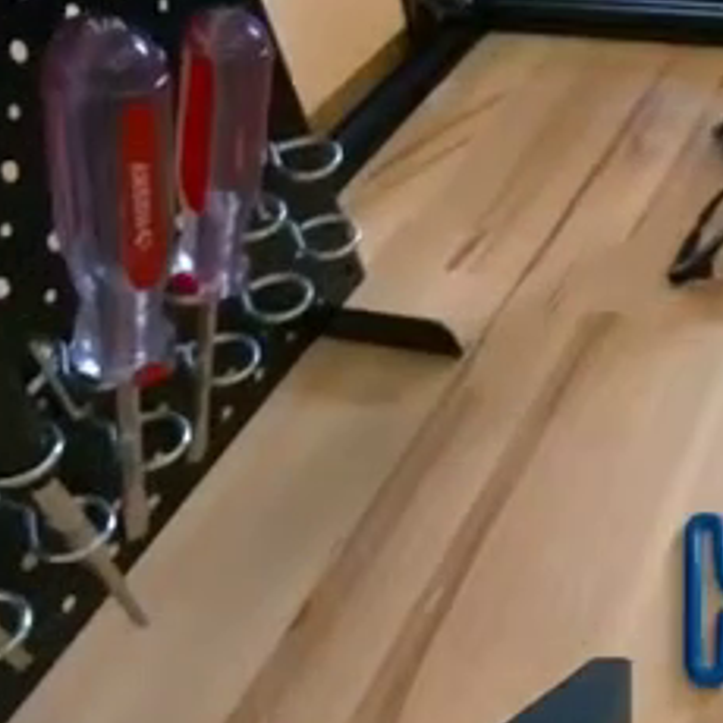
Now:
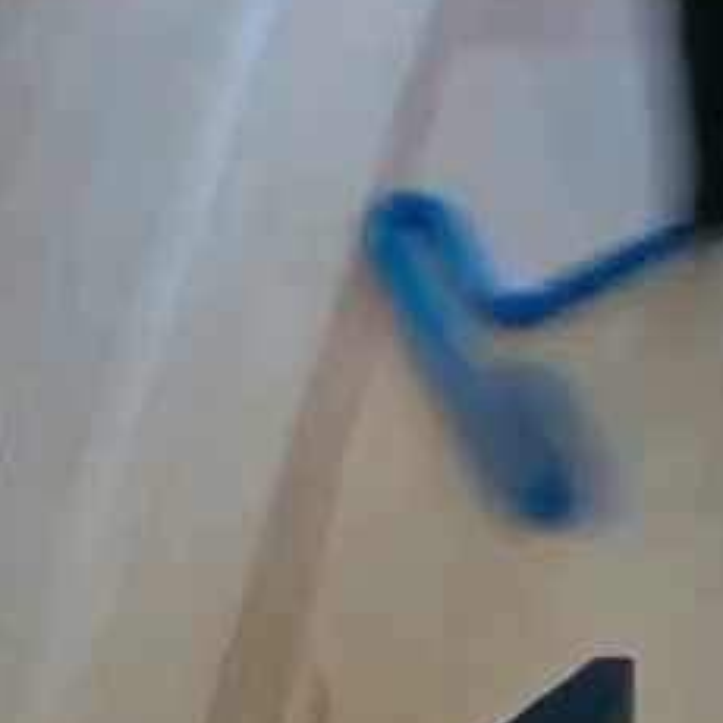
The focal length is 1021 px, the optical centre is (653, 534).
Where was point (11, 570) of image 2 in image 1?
out of view
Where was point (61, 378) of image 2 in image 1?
[570, 651]
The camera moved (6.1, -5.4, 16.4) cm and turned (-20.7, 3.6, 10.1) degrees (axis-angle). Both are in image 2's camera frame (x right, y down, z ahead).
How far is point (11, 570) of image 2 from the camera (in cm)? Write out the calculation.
Match in image 1: out of view, so can't triangulate
Estimated depth ≈ 19.2 cm
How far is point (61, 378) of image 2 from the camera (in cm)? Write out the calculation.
Match in image 1: (570, 651)
Lens distortion: small
With the camera's turn undone = (570, 651) rotated by (20.7, -3.6, -10.1) degrees = (491, 297)
Shift in x = 491 - 61 = 430 px
Pixels from centre = 491 - 653 = -162 px
Depth = (focal length * move right - pixels from centre * move ahead) / shift = (1021 * 6.1 - (-162) * 16.4) / 430 = (6228.1 - (-2656.8)) / 430 = 8884.9 / 430 = 20.7 cm
